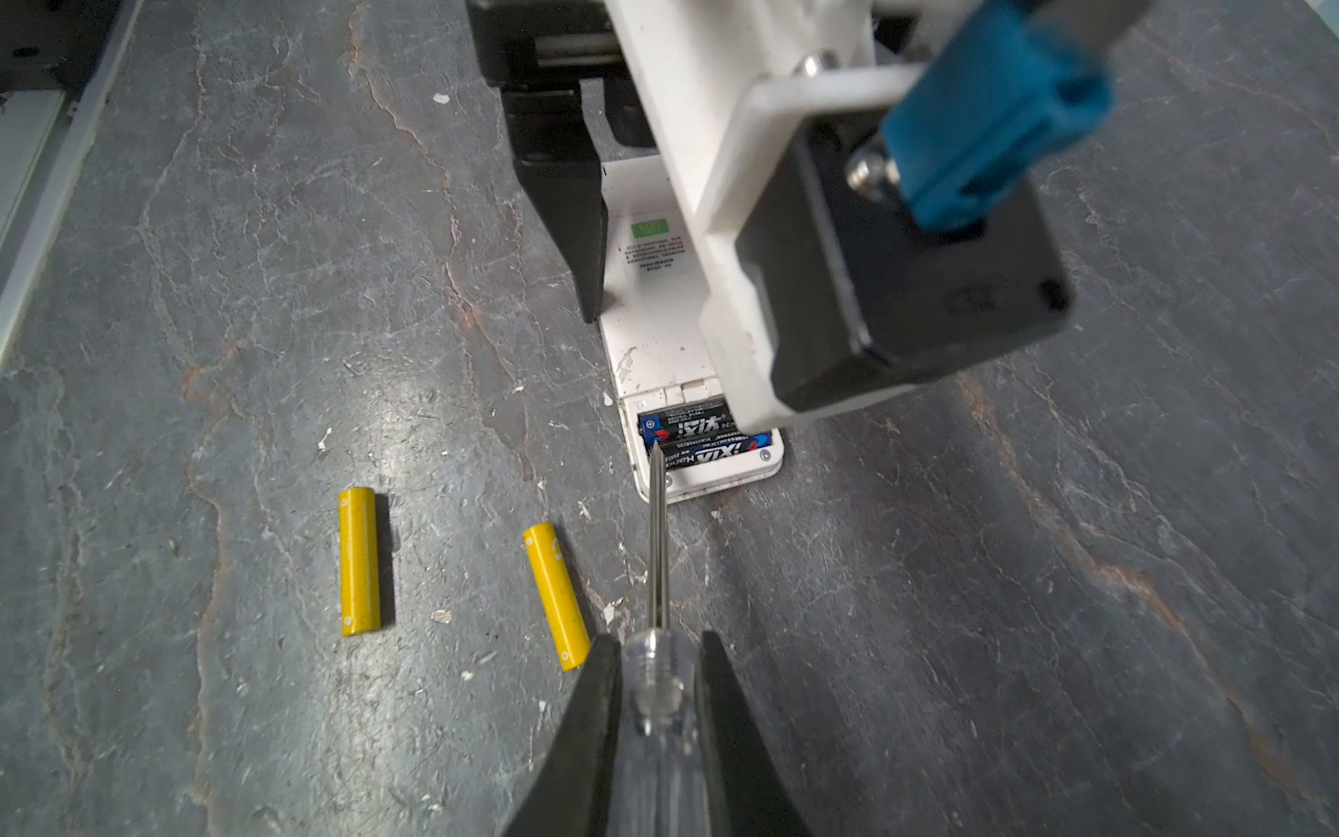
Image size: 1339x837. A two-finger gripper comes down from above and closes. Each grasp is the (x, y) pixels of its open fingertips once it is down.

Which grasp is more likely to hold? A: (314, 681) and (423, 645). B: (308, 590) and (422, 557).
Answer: B

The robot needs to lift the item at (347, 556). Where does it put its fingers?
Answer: [[314, 573], [416, 547]]

